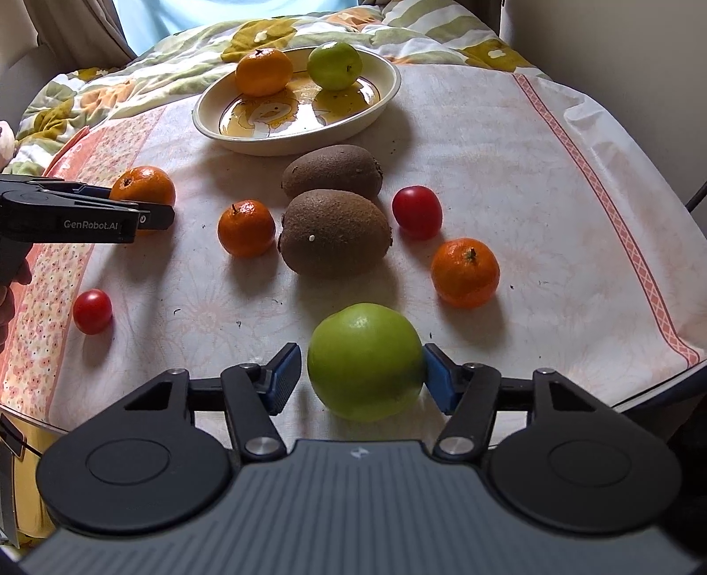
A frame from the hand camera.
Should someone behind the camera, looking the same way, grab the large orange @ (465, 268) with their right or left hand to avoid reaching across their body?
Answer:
Right
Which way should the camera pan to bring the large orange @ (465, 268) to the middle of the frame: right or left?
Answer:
Right
